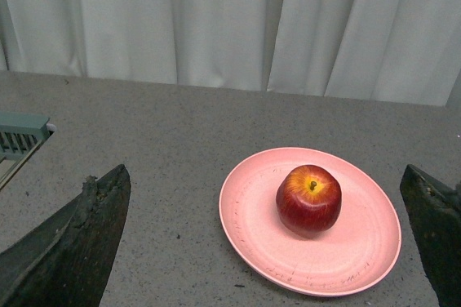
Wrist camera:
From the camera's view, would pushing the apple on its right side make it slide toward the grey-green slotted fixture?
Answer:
Yes.
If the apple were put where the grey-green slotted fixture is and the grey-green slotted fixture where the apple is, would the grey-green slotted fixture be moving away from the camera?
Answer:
No.
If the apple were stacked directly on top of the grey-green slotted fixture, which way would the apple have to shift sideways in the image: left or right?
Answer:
Left.
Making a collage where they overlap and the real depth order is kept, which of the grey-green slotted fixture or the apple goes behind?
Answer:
The grey-green slotted fixture.
